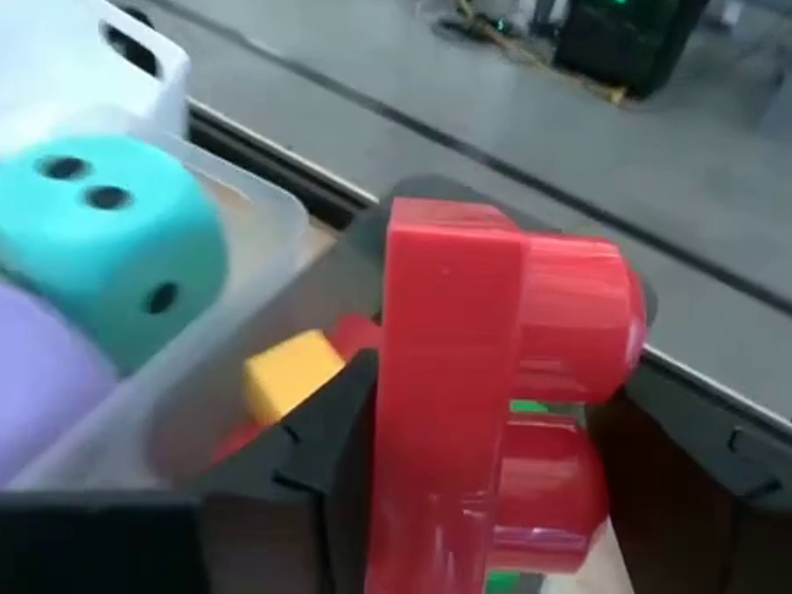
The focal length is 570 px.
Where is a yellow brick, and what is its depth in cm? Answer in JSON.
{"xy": [292, 368], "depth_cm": 21.6}
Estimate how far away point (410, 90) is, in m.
2.328
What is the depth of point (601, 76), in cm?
269.4
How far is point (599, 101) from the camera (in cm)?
258.1
